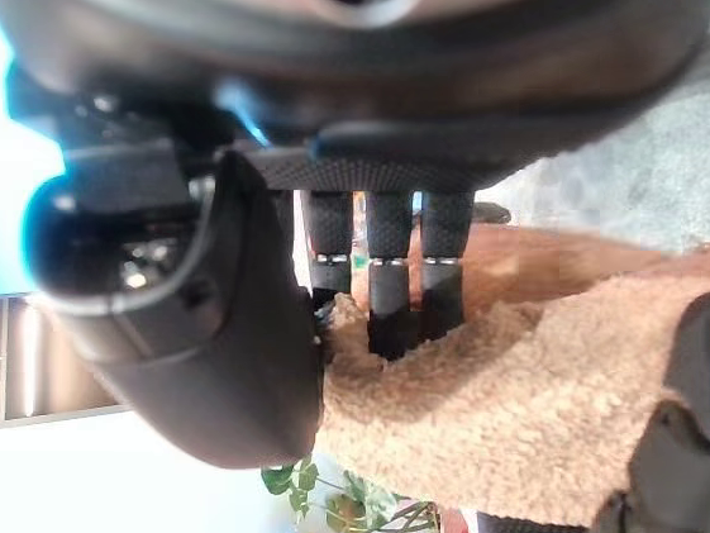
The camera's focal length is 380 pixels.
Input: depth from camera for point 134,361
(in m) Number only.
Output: 0.063
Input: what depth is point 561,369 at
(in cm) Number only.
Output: 8.7
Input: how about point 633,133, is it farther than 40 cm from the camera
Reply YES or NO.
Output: YES
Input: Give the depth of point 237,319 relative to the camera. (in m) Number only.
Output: 0.066
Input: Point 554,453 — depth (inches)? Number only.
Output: 3.5
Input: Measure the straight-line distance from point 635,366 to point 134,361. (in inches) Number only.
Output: 3.8
